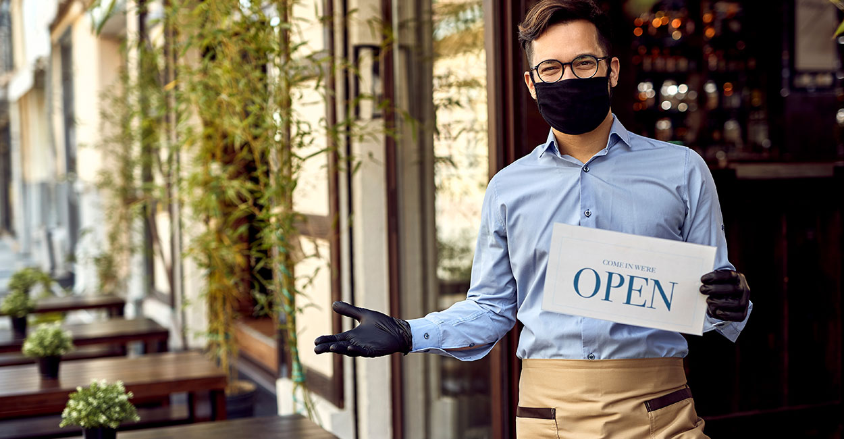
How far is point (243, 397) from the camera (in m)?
4.980
